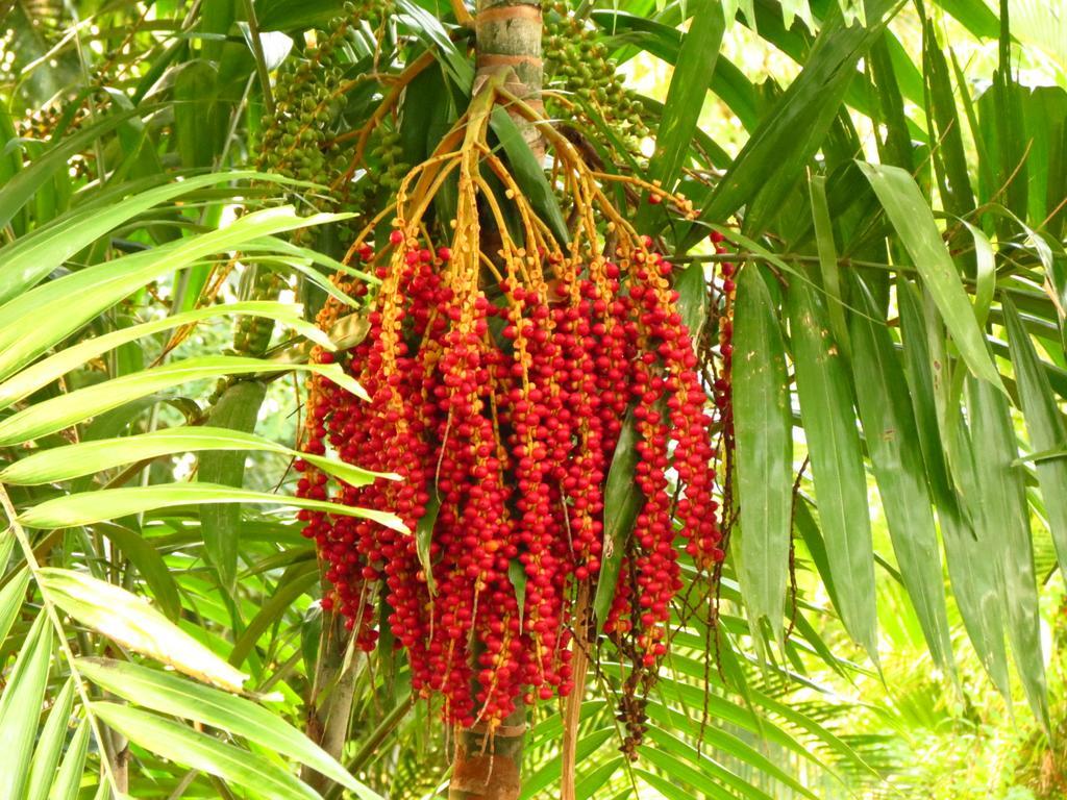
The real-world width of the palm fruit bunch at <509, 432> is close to 1.2 ft.
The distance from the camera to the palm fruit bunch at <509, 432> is 5.7 ft.
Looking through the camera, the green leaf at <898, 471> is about 5.8 ft away.
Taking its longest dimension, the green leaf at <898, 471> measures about 1.2 ft.
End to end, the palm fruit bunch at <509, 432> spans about 1.9 ft.
